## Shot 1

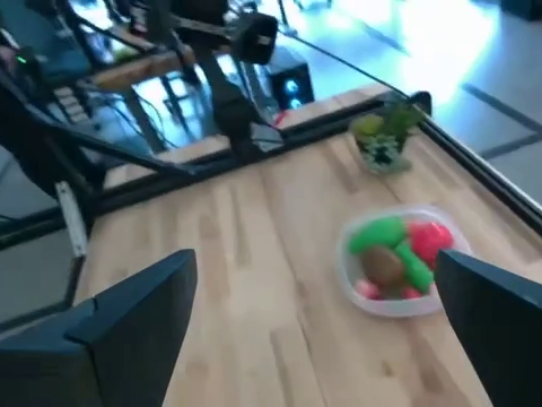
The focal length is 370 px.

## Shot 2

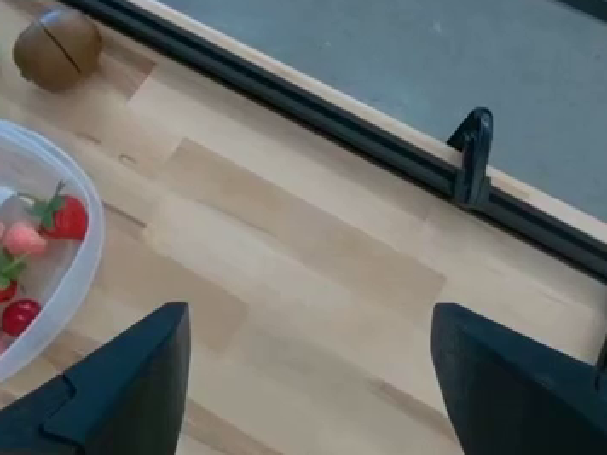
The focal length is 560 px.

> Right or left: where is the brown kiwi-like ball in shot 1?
right
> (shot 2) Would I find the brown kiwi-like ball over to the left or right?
left
